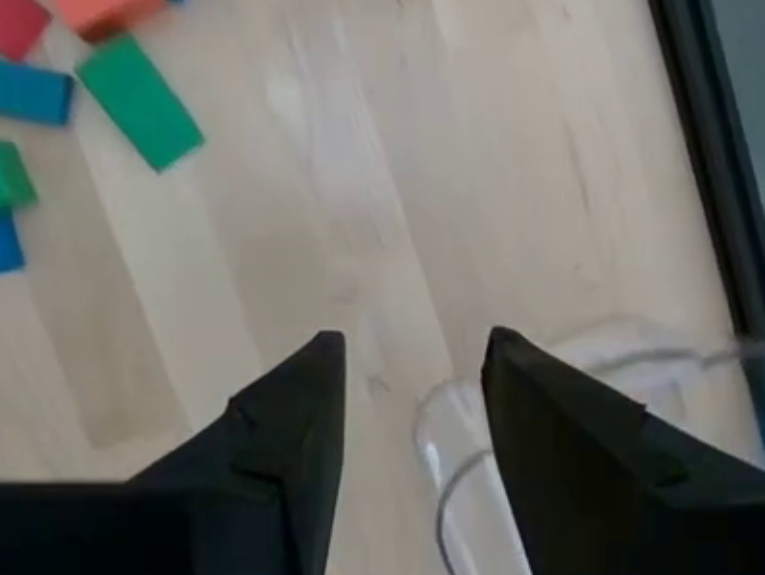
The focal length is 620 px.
The correct sideways move for the gripper to line up with the green block located at x=122, y=79 is to the left.
Gripper direction (vertical, image) to get closer to the green block located at x=122, y=79: up.
